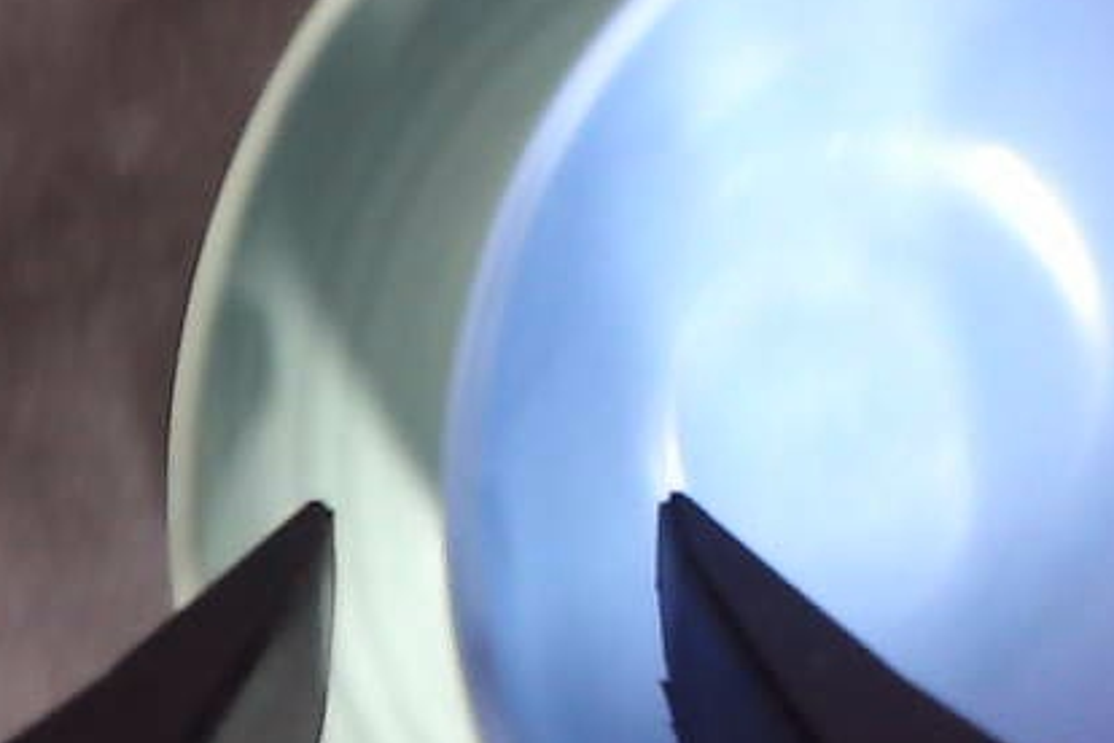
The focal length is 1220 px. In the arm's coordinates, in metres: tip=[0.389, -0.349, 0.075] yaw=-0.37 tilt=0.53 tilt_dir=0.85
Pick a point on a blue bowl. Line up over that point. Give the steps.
Blue bowl: at (913, 351)
Going straight down, the gripper lands at: (506, 532)
Error right in the image ≈ 0.066 m
Error up in the image ≈ 0.021 m
Image right, in the arm's axes = (cos(yaw), sin(yaw)) = (cos(-0.37), sin(-0.37)) = (0.932, -0.362)
Image up, in the arm's axes = (-sin(yaw), cos(yaw)) = (0.362, 0.932)
Move = error right × image right + error up × image up = 0.066 × (0.932, -0.362) + 0.021 × (0.362, 0.932) = (0.069, -0.004) m
Target = tip + move = (0.389, -0.349) + (0.069, -0.004) = (0.458, -0.353) m
Length of the move = √(0.069² + (-0.004)²) = 0.069 m
Already lined up (within 0.02 m)? 0.069 ≥ 0.02, so no
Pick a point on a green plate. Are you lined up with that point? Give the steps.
Green plate: at (351, 214)
Going straight down, the gripper lands at: (506, 532)
Error right in the image ≈ -0.014 m
Error up in the image ≈ 0.037 m
Image right, in the arm's axes = (cos(yaw), sin(yaw)) = (cos(-0.37), sin(-0.37)) = (0.932, -0.362)
Image up, in the arm's axes = (-sin(yaw), cos(yaw)) = (0.362, 0.932)
Move = error right × image right + error up × image up = -0.014 × (0.932, -0.362) + 0.037 × (0.362, 0.932) = (0.000, 0.040) m
Target = tip + move = (0.389, -0.349) + (0.000, 0.040) = (0.389, -0.309) m
Length of the move = √(0.000² + 0.040²) = 0.040 m
Lined up (within 0.02 m)? 0.040 ≥ 0.02, so no
